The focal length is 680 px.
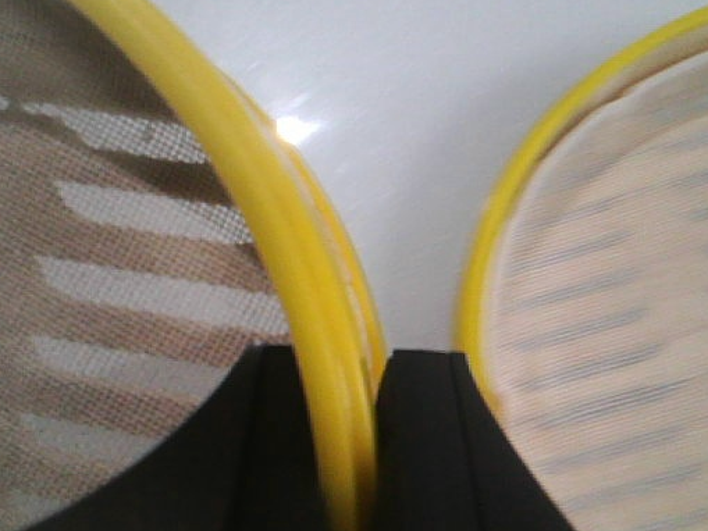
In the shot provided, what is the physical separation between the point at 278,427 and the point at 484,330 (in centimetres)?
12.9

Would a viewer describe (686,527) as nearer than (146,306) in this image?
No

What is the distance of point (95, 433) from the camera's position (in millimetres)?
155

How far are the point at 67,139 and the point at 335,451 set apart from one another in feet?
0.34

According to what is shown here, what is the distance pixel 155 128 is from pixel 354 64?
18.3cm

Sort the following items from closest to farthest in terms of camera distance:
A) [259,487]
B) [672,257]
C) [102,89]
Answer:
1. [259,487]
2. [102,89]
3. [672,257]

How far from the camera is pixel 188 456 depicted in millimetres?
82

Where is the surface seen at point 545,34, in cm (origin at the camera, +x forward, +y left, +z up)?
(29.9, -8.5, 10.2)

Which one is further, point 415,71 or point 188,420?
point 415,71

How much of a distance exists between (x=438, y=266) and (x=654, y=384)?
92 mm

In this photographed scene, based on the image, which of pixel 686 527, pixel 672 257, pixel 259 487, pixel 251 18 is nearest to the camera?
pixel 259 487

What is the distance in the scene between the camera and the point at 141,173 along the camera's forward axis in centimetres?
14.8

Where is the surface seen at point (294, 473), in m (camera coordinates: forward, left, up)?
(0.082, 0.007, -0.025)

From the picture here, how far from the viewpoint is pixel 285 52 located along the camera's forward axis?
0.32m

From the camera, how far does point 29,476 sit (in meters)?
0.16

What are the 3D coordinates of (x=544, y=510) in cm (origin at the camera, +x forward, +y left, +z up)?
(7.8, -2.1, -2.7)

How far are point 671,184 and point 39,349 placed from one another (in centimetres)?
21.4

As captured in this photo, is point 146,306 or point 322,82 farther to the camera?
point 322,82

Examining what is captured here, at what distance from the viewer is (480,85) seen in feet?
0.98

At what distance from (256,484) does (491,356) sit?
0.17 meters

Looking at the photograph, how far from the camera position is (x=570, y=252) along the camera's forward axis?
0.811ft

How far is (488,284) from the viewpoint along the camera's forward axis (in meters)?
0.22

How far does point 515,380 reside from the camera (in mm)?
237
